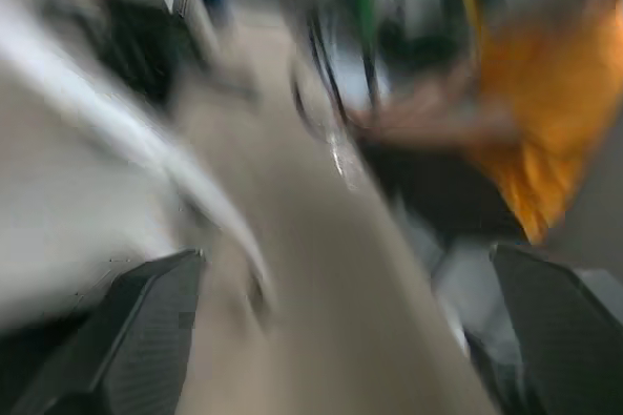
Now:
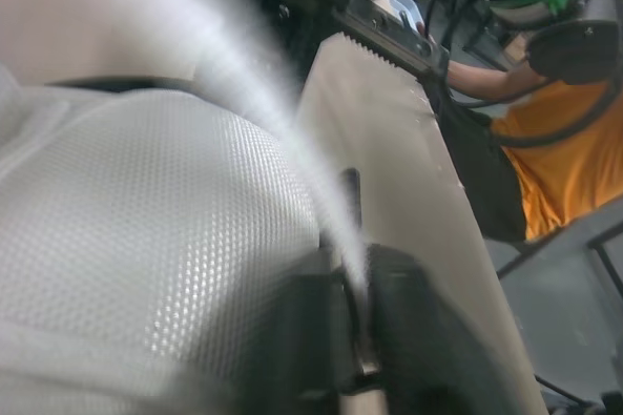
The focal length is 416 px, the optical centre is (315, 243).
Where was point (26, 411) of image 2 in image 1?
out of view
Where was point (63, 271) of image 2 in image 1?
out of view
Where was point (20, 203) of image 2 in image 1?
out of view
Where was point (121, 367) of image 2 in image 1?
out of view
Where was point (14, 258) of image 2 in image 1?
out of view
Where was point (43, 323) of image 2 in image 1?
out of view
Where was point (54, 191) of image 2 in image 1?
out of view
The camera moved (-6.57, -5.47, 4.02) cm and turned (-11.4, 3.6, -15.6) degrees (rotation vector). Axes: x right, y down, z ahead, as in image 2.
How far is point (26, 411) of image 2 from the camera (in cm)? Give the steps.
Same point in image 1: out of view, so can't triangulate
Depth: about 6.1 cm
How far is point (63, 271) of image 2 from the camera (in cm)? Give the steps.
Same point in image 1: out of view, so can't triangulate
Depth: about 6.6 cm
